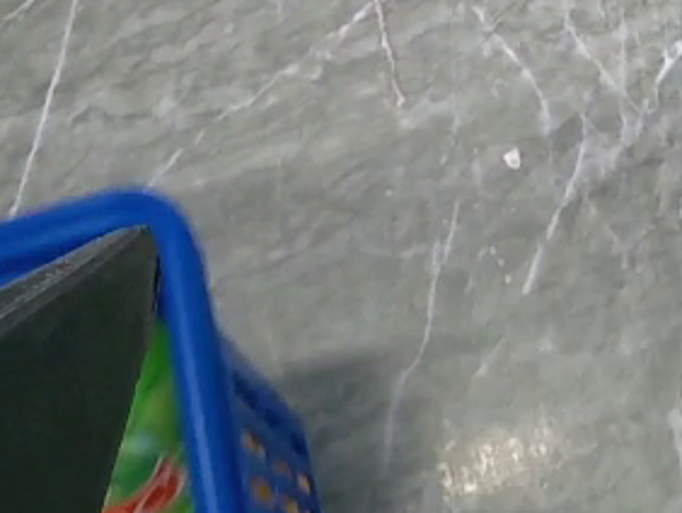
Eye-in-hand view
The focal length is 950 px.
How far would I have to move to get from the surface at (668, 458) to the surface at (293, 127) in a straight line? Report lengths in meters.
distance from the surface at (668, 458) to the surface at (293, 127) is roughly 0.246 m
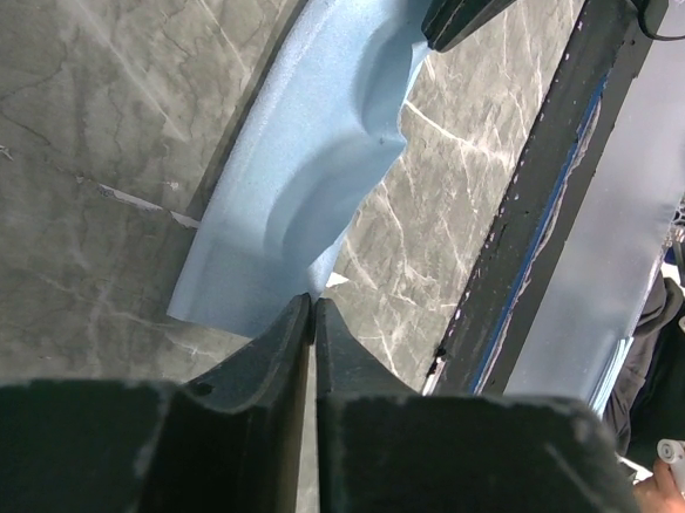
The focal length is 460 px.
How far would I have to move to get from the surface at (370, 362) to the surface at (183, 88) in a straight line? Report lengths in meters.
distance from the surface at (370, 362) to the surface at (183, 88) is roughly 0.092 m
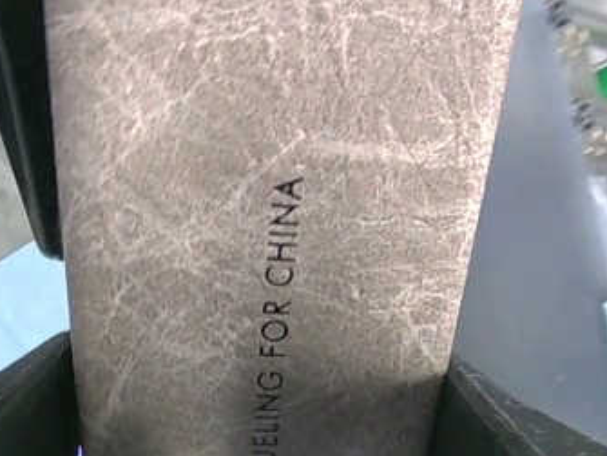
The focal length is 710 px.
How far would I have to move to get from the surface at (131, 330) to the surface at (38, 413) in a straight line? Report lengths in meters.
distance from the surface at (131, 330) to the surface at (38, 413) is roughly 0.021 m
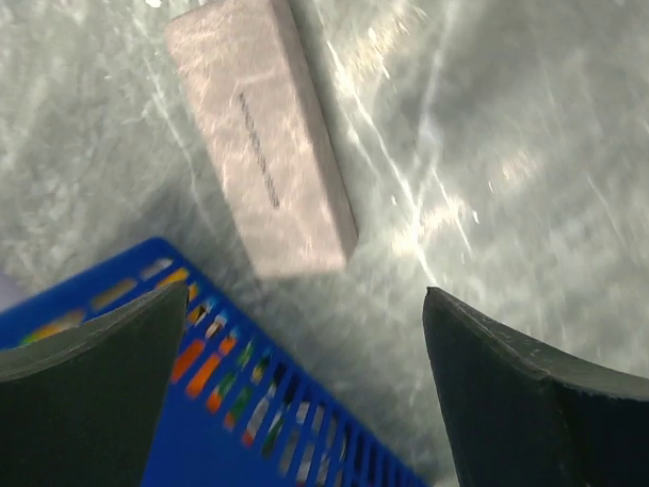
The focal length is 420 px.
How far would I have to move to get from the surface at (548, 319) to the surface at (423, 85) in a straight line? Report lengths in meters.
distance from the surface at (548, 319) to the surface at (423, 85) is roughly 0.167 m
